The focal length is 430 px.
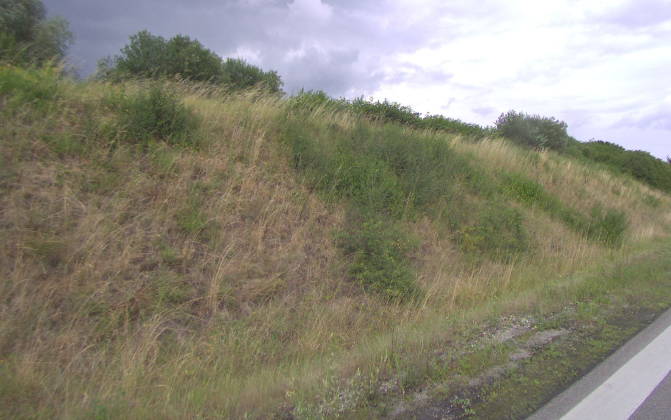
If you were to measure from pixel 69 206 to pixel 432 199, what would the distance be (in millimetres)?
8202

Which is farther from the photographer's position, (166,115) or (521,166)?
(521,166)

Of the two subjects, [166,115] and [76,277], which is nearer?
[76,277]

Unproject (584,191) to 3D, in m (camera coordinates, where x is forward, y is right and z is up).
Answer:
(21.26, 12.74, 0.90)

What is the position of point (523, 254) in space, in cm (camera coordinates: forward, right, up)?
(1084, 485, -111)

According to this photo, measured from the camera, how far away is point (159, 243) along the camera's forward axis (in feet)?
20.8

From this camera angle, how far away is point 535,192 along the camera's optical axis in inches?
653

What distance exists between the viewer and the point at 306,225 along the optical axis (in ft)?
27.2

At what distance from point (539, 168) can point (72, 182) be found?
2142 centimetres

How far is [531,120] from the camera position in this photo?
1933 inches

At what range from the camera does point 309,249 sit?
7.73 metres

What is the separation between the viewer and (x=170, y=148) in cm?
824

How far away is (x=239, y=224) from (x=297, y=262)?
3.97 feet

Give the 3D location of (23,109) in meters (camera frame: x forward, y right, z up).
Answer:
(7.53, -5.34, 1.66)

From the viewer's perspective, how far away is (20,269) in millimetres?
5051

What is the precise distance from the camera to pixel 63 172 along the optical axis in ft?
21.9

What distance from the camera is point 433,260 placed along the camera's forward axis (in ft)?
29.2

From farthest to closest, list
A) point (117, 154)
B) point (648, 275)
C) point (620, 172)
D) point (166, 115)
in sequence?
point (620, 172)
point (166, 115)
point (648, 275)
point (117, 154)

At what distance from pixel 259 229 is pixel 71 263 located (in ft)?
9.04

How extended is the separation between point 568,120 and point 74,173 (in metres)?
53.9

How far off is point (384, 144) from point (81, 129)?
752 centimetres

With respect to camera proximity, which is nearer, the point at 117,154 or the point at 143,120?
the point at 117,154

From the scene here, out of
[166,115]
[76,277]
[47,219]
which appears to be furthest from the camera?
[166,115]
